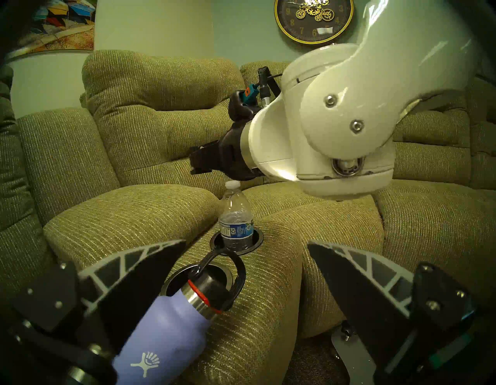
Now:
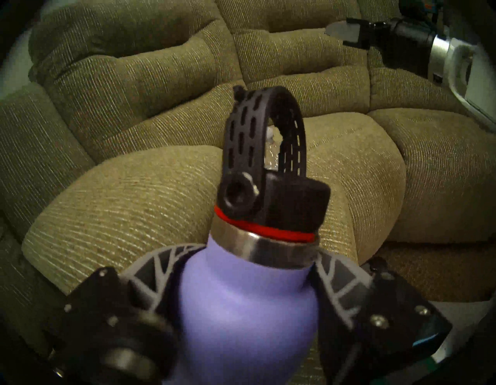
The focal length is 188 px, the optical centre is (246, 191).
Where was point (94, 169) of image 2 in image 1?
[117, 189]
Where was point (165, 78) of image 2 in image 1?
[190, 133]
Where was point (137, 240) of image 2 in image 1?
[128, 235]
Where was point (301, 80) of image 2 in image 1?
hidden
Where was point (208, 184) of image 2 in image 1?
[189, 213]
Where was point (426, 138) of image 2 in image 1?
[408, 208]
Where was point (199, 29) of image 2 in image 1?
[225, 98]
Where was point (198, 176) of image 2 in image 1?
[184, 207]
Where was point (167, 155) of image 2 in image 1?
[170, 190]
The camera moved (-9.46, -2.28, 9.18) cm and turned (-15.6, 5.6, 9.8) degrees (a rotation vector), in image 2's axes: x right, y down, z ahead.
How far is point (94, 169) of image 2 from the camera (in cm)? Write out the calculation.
Same point in image 1: (117, 189)
Lens distortion: too large to triangulate
Depth by eye ≈ 36.5 cm
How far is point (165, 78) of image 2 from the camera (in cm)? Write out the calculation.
Same point in image 1: (190, 133)
Lens distortion: too large to triangulate
Depth by eye ≈ 53.4 cm
